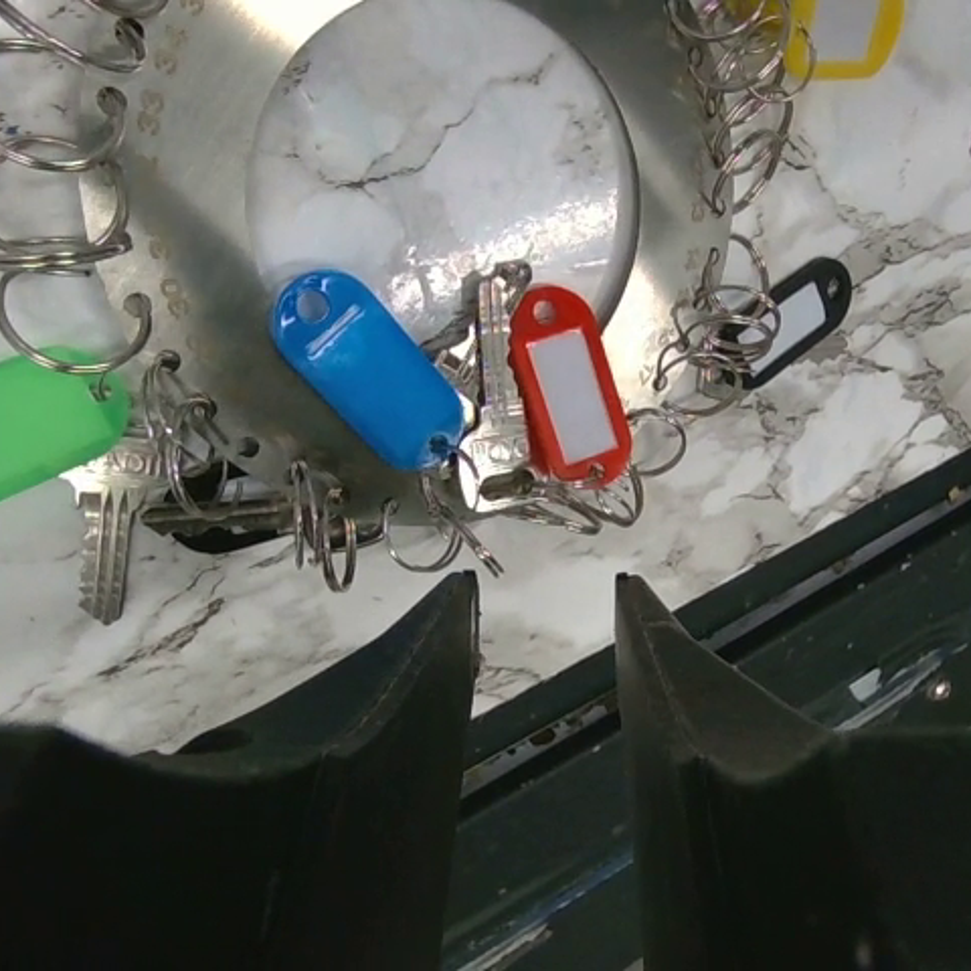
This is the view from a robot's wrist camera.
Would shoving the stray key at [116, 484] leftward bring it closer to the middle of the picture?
no
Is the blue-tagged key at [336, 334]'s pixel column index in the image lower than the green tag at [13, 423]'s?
no
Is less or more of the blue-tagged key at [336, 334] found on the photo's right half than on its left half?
less
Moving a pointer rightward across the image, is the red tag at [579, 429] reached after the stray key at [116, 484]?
yes
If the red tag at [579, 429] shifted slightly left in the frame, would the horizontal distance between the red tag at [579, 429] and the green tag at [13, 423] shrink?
yes
